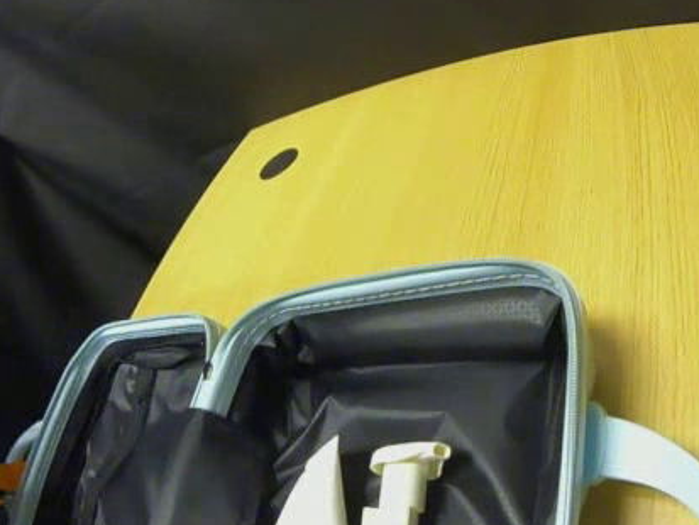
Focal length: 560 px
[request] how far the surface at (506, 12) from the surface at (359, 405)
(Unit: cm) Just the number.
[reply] 51.8
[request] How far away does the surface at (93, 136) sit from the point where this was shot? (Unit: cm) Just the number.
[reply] 90.4
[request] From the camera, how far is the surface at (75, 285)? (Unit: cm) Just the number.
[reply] 99.7
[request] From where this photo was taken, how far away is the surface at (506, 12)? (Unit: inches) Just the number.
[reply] 22.1
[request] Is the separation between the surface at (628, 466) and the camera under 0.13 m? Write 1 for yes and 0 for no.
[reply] 0
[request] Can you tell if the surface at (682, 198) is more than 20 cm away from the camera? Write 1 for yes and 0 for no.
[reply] 1
